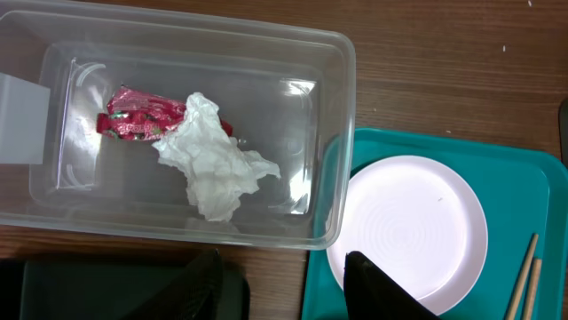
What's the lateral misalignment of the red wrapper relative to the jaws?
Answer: Looks like 15.2 centimetres left.
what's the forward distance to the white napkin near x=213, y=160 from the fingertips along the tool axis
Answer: I'd say 19.3 centimetres.
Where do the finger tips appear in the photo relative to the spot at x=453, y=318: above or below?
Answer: In the photo, the finger tips are above the spot at x=453, y=318.
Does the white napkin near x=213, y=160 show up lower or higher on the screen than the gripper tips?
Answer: In the image, the white napkin near x=213, y=160 appears higher than the gripper tips.
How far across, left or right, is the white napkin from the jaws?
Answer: My estimate is 7.2 centimetres left.
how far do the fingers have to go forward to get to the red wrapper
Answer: 20.6 centimetres in the pointing direction.
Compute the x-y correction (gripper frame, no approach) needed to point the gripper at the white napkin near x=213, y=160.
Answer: It's 7.2 centimetres left and 5.7 centimetres down in the gripper's frame.
